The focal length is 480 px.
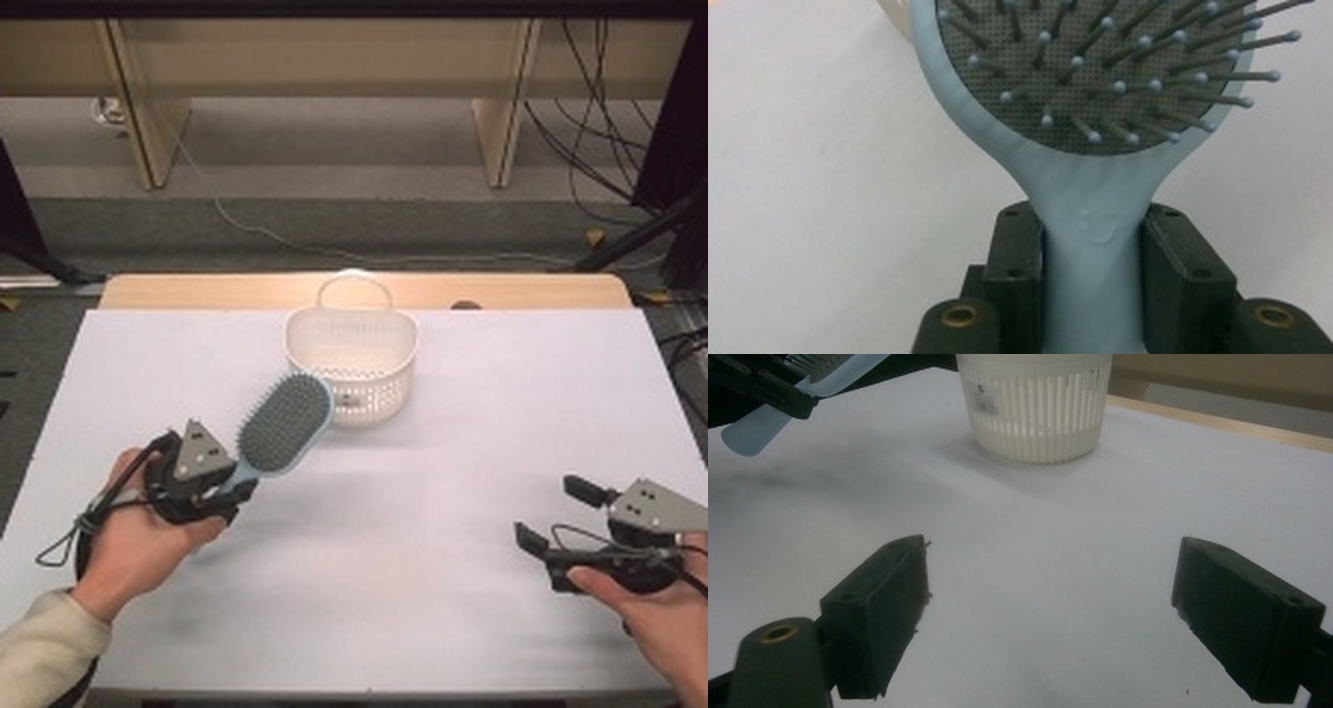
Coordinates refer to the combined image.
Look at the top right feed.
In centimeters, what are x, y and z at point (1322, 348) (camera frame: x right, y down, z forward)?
(4.0, 2.3, 5.9)

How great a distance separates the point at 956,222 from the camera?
0.654 feet

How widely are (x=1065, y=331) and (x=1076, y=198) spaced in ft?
0.083

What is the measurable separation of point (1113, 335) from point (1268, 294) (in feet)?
0.344

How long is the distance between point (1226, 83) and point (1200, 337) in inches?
1.80

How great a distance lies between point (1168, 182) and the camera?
193mm

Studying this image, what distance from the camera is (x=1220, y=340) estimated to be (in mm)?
71

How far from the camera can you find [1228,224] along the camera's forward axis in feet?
0.585

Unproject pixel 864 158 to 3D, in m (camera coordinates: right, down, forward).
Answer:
(-0.072, -0.008, 0.226)

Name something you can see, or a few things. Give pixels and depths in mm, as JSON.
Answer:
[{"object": "hairbrush", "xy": [1100, 85], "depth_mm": 86}]

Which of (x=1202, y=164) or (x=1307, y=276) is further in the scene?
(x=1202, y=164)

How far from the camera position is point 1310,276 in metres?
0.162

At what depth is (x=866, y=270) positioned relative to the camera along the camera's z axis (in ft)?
0.637

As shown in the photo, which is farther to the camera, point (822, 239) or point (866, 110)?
point (866, 110)

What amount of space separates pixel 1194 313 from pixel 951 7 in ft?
0.215

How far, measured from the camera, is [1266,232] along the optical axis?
0.571ft

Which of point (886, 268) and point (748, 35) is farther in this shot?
point (748, 35)

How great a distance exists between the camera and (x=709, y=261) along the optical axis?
0.686ft
